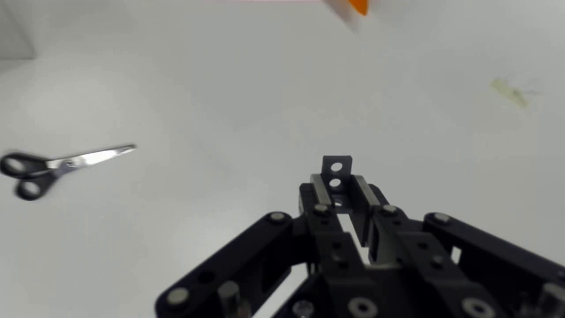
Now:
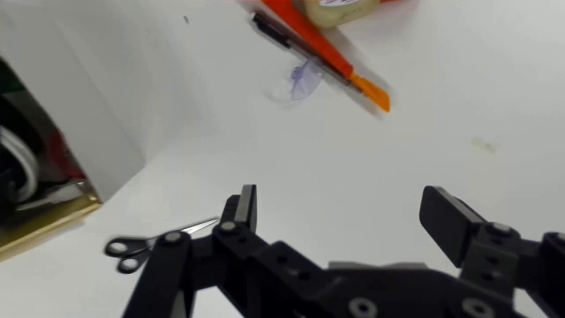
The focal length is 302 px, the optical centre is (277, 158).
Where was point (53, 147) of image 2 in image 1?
out of view
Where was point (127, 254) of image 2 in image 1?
[26, 175]
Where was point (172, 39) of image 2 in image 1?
out of view
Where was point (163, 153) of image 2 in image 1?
[63, 45]
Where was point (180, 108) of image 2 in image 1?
out of view
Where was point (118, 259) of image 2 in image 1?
[16, 180]
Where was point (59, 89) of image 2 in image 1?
out of view
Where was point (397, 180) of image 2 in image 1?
[373, 128]
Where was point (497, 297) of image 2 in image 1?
on the gripper
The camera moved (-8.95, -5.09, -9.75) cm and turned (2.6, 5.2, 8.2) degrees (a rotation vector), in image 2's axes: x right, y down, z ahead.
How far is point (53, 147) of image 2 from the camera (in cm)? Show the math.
In image 1: out of view, so can't triangulate
Depth ≈ 30.5 cm
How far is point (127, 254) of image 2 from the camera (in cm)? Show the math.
In image 1: (26, 175)
Lens distortion: small
Corrected for the turn = (26, 175) rotated by (-2.6, -5.2, -8.2) degrees = (-19, 232)
Disparity in x = -19 − 127 = -146 px
Pixels from centre = -19 − 277 = -296 px
Depth = (focal length × move right − pixels from centre × move ahead) ÷ disparity = (302 × (-8.95) − (-296) × (-9.75)) ÷ (-146) = (-2702.9 − 2886) ÷ (-146) = -5588.9 ÷ (-146) = 38.3 cm
